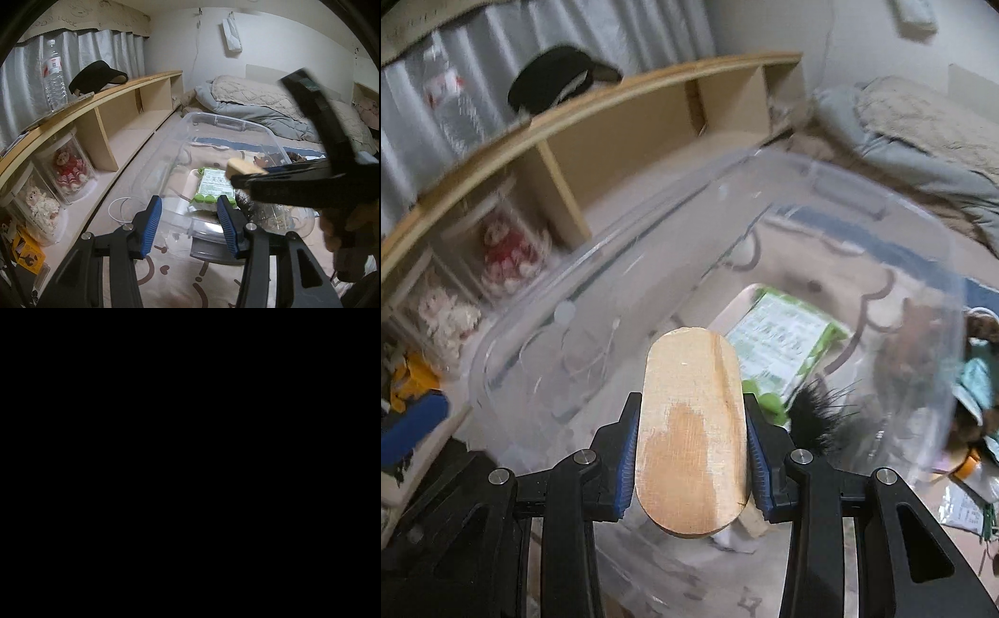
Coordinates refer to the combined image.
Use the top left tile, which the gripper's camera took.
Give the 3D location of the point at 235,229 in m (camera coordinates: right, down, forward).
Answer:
(0.030, 0.042, 0.081)

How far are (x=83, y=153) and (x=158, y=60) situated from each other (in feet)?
3.79

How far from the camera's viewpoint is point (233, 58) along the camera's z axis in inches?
37.95

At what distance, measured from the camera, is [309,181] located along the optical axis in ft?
0.21

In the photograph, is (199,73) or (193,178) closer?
(193,178)

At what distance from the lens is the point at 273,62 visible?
0.88 meters

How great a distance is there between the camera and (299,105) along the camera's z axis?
0.07 metres

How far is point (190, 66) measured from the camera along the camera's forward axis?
108.3cm

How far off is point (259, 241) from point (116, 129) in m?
0.90

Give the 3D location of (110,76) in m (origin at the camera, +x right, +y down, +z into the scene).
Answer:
(-0.248, -0.276, 0.358)

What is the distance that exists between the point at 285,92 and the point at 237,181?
1003 mm

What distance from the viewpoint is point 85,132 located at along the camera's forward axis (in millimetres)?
400

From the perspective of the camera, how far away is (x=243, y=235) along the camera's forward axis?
0.08m

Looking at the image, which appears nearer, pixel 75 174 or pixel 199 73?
pixel 75 174

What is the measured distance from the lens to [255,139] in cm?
43.3

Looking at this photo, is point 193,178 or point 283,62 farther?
point 283,62

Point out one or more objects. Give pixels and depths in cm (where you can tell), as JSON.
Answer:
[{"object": "water bottle", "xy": [53, 75]}, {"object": "shelf", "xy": [132, 83], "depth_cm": 49.8}]

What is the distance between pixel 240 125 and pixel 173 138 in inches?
9.91
